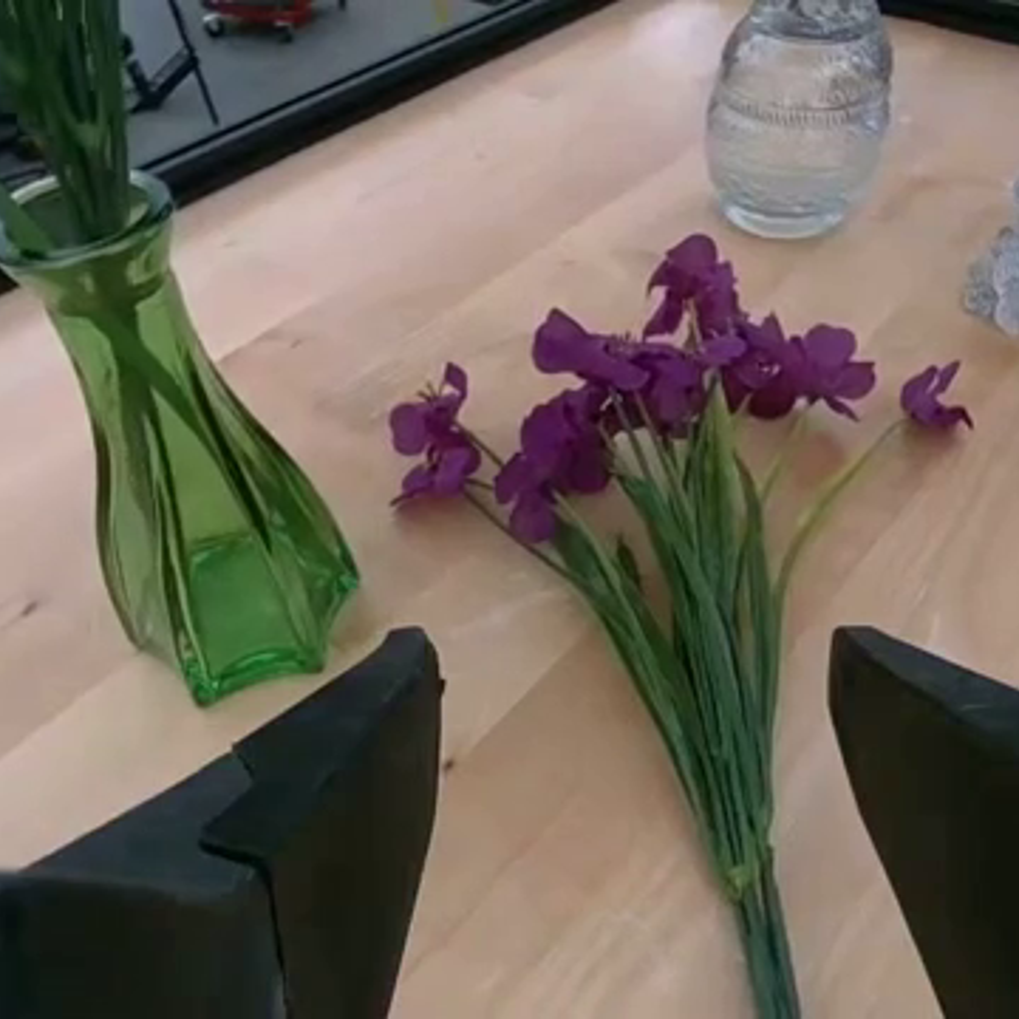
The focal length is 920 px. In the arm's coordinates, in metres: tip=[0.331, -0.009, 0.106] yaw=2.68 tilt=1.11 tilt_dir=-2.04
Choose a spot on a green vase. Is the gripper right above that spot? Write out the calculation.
Green vase: pixel (227, 556)
Going straight down, the gripper lands at: (581, 991)
Gap right in the image: about -0.091 m
Gap up in the image: about 0.095 m
Image right, in the arm's axes = (cos(yaw), sin(yaw)) = (cos(2.68), sin(2.68)) = (-0.895, 0.445)
Image up, in the arm's axes = (-sin(yaw), cos(yaw)) = (-0.445, -0.895)
Move = gap right * image right + gap up * image up = -0.091 * (-0.895, 0.445) + 0.095 * (-0.445, -0.895) = (0.039, -0.126) m
Goal = tip + move = (0.331, -0.009) + (0.039, -0.126) = (0.370, -0.135) m
Length of the move = sqrt(0.039^2 + (-0.126)^2) = 0.132 m
Lined up (within 0.02 m)? 0.132 >= 0.02, so no
